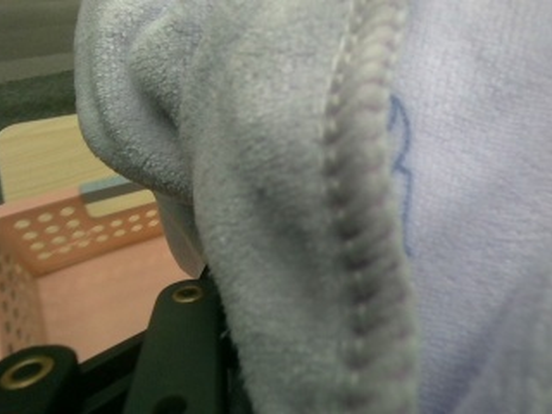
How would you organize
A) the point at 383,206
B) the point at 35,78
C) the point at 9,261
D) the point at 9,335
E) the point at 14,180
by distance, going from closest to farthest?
the point at 383,206 < the point at 9,335 < the point at 9,261 < the point at 14,180 < the point at 35,78

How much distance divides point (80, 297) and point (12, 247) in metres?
0.067

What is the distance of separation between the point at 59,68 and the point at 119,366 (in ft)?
5.225

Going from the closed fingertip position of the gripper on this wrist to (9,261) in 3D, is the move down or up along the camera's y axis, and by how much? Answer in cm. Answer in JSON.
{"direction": "down", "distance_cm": 3.3}

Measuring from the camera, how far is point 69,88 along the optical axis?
1369 millimetres

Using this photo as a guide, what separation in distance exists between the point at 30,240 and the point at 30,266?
0.032 meters

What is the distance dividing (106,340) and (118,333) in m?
0.010

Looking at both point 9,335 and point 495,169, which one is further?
point 9,335

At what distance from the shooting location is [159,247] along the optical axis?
37.3 centimetres

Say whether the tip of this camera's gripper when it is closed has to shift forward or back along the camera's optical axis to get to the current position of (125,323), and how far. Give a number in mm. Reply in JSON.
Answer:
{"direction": "forward", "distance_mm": 216}

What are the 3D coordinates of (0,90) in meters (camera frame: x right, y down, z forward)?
(-0.919, -0.391, 1.314)

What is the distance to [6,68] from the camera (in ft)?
4.401

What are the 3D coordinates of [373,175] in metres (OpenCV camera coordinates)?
(0.014, -0.005, 0.053)

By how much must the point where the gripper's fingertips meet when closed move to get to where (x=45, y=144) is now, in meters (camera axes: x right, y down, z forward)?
(-0.267, -0.076, 0.310)

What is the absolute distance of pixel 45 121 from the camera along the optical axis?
0.439m

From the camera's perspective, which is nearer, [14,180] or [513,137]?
[513,137]

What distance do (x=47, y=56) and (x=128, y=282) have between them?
55.21 inches

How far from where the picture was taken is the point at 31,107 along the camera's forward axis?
129.8 centimetres

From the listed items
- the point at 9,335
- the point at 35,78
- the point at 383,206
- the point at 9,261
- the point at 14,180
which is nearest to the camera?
the point at 383,206

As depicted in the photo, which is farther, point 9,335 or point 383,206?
point 9,335

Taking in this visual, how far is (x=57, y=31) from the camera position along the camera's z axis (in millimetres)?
1440

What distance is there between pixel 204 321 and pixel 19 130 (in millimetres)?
454

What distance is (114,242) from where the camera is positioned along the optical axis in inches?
14.02

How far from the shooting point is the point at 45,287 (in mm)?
335

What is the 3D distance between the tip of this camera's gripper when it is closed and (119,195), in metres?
0.273

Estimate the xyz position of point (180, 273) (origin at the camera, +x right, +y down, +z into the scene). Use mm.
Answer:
(-90, 63, 361)

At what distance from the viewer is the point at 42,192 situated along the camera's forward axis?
39.0cm
